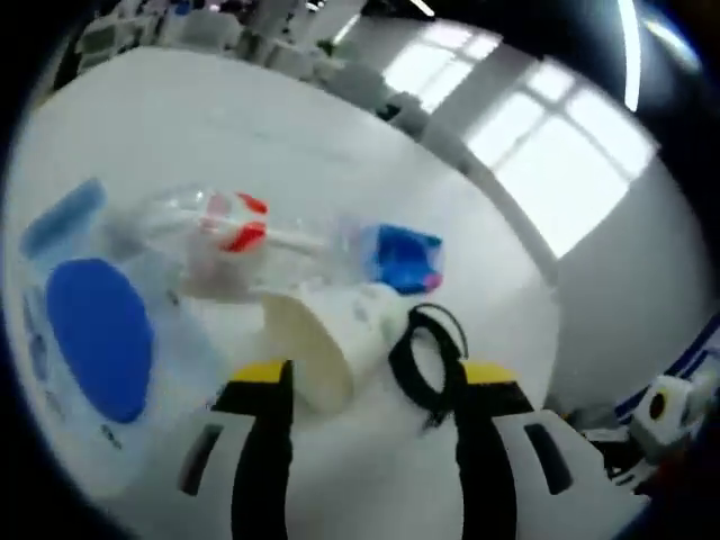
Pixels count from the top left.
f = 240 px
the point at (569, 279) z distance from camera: 156.1 cm
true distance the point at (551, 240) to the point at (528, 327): 175.9 cm
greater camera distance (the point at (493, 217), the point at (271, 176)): The point at (493, 217)
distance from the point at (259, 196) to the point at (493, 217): 122.3 cm
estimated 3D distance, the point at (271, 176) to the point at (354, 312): 21.1 cm
